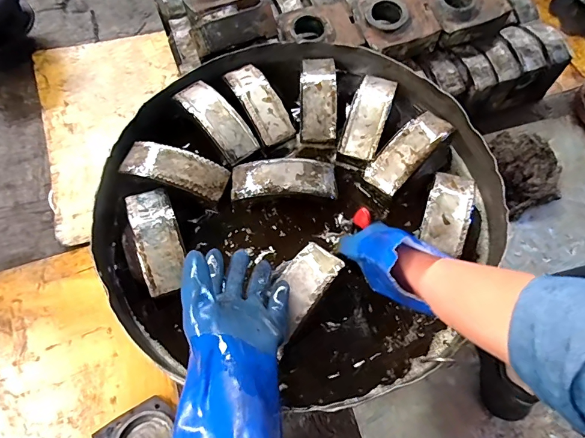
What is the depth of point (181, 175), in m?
0.57
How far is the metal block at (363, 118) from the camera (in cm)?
62.3
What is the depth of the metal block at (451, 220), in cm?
54.1
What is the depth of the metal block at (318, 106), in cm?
64.5
